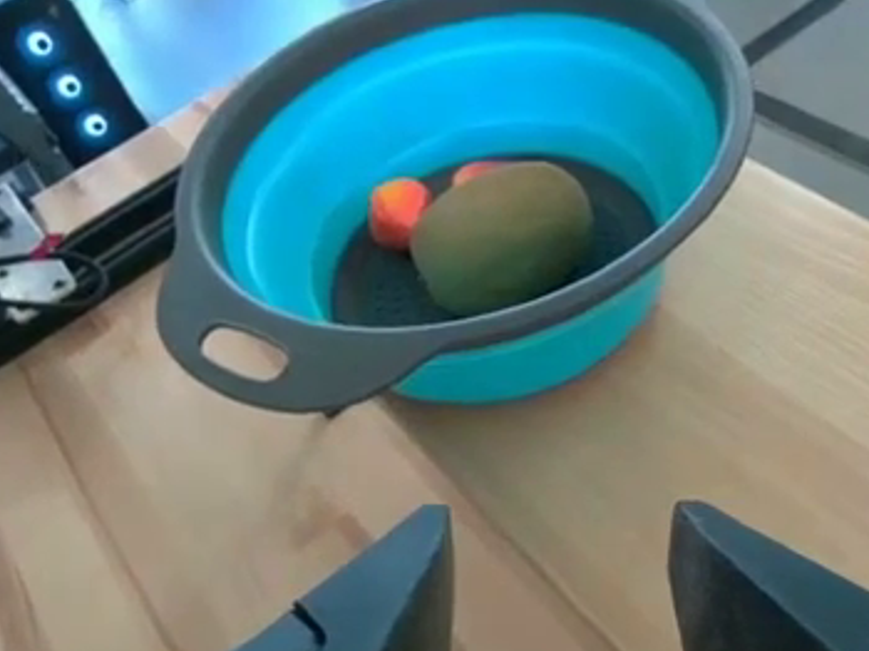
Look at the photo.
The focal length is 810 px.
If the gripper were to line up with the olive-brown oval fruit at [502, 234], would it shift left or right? From what I can see, left.
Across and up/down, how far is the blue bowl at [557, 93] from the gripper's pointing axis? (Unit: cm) Move 1.2 cm right and 6.2 cm up.
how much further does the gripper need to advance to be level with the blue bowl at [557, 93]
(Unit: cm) About 27.8 cm along the axis.
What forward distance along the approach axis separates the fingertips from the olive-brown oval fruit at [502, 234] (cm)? Still 19.7 cm.
